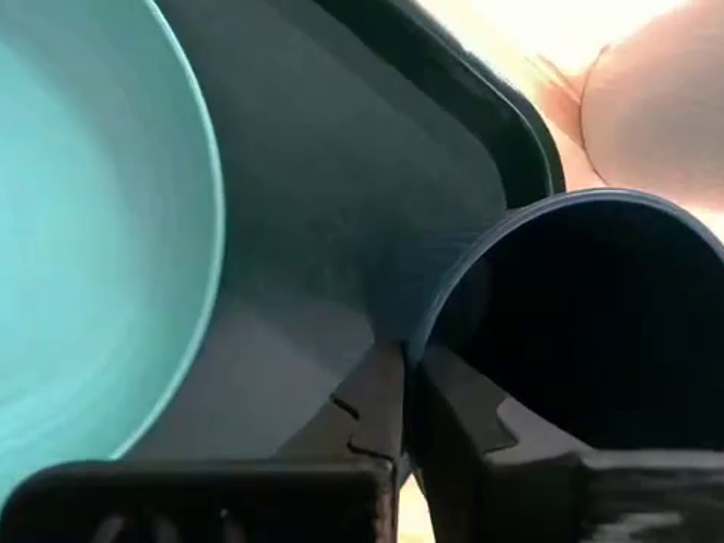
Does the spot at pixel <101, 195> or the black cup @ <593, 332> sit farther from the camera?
It's the spot at pixel <101, 195>.
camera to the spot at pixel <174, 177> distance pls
The spot at pixel <174, 177> sits about 0.198 m away.
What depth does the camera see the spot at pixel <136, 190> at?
Maybe 0.199 m.
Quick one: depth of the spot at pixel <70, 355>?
The spot at pixel <70, 355> sits about 0.203 m away.
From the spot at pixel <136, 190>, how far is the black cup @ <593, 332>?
0.178 m
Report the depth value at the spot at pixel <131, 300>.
Roughly 0.202 m from the viewpoint.
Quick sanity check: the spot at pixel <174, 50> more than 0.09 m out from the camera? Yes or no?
yes
